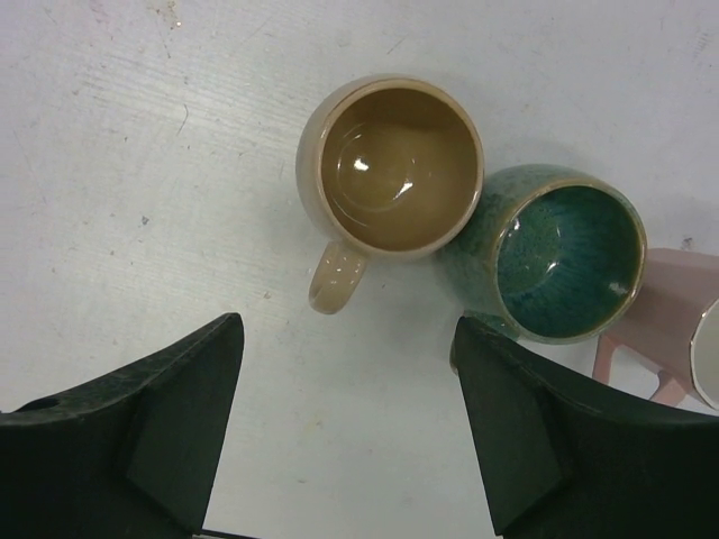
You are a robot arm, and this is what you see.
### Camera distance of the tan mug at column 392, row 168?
Maybe 0.285 meters.

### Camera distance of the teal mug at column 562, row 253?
Maybe 0.309 meters.

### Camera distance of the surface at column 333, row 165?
Maybe 0.282 meters.

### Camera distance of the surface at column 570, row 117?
Maybe 0.305 meters.

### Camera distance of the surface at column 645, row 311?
Maybe 0.259 meters.

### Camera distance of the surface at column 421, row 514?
Maybe 0.354 meters.

